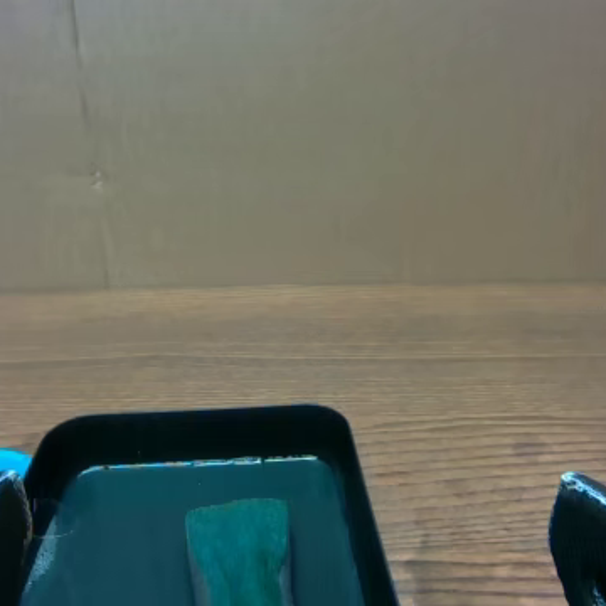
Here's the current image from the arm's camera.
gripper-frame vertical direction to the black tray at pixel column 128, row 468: down
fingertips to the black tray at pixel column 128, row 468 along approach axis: 21 cm
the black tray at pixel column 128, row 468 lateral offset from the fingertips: left 11 cm
